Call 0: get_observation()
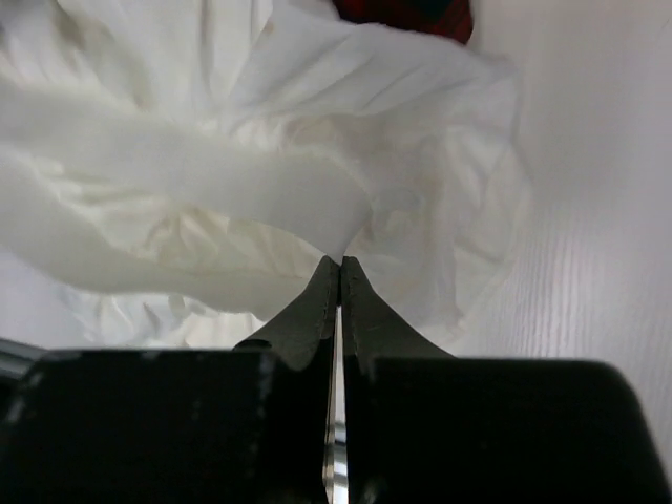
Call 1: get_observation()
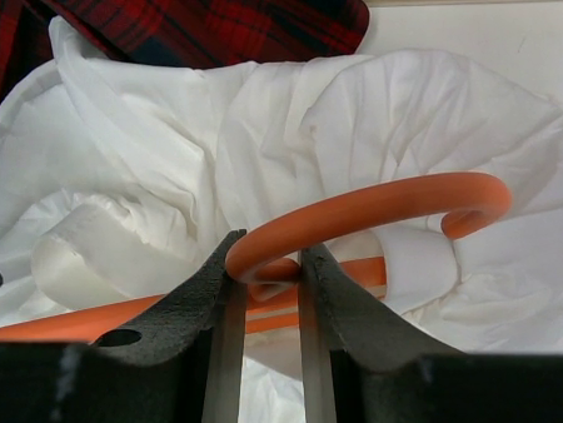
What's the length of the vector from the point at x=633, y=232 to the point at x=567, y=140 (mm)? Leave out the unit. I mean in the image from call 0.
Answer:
74
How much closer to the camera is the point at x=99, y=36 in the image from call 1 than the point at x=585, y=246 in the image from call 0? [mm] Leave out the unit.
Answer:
42
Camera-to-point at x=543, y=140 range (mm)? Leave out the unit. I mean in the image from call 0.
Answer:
278
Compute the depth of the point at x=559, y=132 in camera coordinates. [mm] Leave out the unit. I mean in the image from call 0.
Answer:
275
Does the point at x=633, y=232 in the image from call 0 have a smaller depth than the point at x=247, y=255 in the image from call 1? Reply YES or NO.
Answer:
NO
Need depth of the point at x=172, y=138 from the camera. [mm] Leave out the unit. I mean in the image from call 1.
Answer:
283
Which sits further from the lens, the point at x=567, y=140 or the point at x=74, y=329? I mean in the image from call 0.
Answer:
point at x=74, y=329
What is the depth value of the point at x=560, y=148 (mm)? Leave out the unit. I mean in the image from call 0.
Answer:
275
